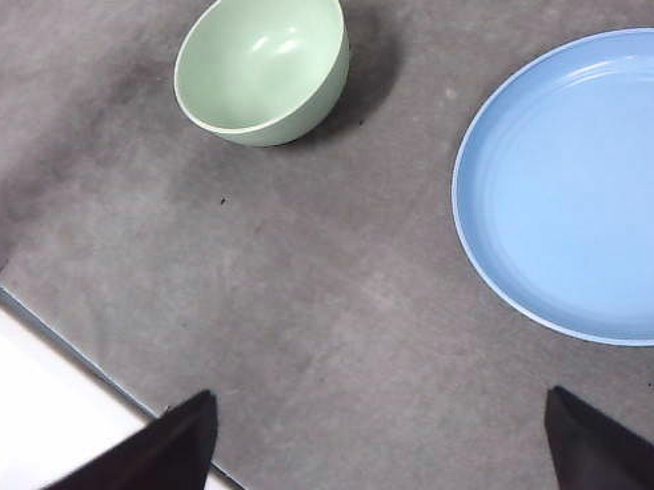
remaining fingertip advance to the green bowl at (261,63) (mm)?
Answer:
Roughly 411 millimeters.
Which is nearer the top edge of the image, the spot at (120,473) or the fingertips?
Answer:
The fingertips are closer to the top edge than the spot at (120,473).
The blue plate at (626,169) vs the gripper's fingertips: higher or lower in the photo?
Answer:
The blue plate at (626,169) is higher in the photo.
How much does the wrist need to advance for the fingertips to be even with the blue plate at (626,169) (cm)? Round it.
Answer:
26 centimeters more.
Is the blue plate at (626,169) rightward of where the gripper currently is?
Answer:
yep
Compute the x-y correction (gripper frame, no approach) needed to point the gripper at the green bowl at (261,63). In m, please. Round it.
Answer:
It's 0.10 meters left and 0.05 meters up.
